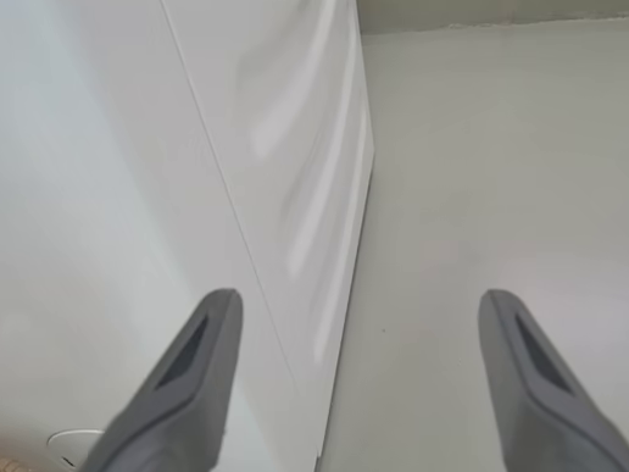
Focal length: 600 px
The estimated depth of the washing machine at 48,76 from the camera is 7.7 in.
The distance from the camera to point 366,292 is 24.1 in.
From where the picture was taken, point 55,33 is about 7.2 in away.
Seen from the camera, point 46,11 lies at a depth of 7.1 in.
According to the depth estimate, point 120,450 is 2.9 in from the camera.
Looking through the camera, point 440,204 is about 27.4 in away.
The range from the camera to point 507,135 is 30.4 in.
